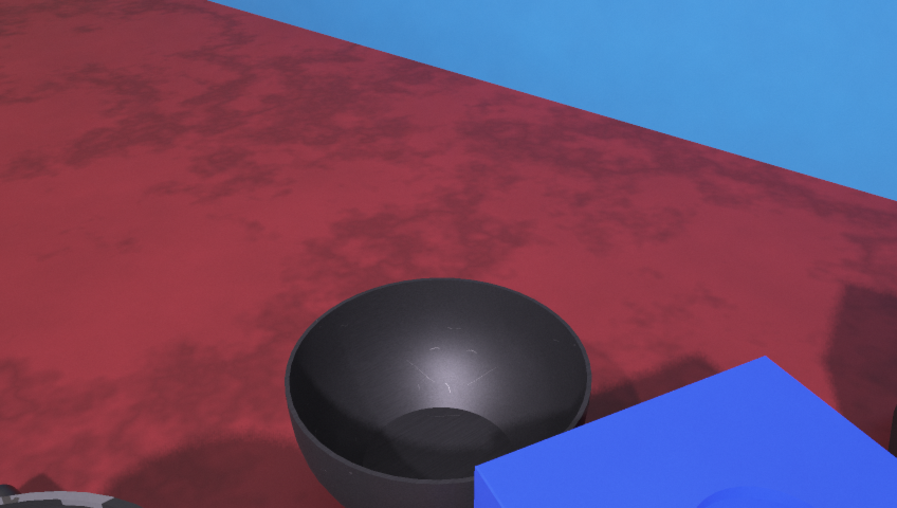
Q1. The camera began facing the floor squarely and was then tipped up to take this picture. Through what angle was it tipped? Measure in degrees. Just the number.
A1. 57

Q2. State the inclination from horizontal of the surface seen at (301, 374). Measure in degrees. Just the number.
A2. 85

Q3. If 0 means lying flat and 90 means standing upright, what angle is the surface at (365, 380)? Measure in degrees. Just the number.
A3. 57

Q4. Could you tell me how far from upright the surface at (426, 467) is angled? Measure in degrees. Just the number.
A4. 90

